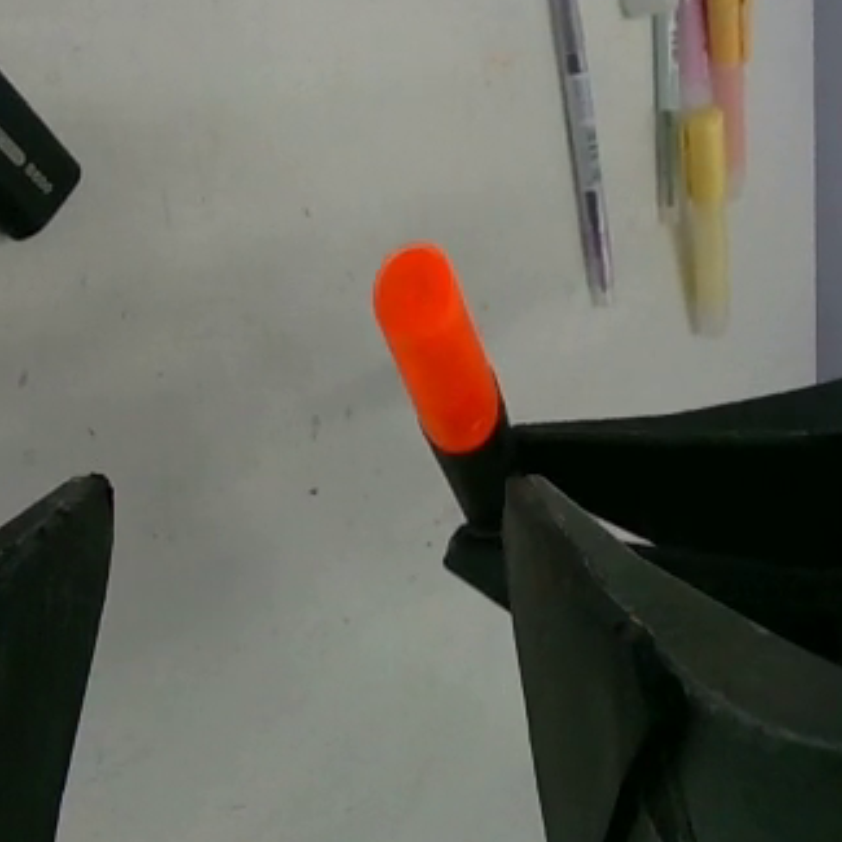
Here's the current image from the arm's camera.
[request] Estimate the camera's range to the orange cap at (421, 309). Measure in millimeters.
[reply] 182 millimetres
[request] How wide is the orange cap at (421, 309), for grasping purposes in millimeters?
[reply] 16 millimetres
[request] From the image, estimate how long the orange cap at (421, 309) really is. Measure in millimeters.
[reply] 40 millimetres
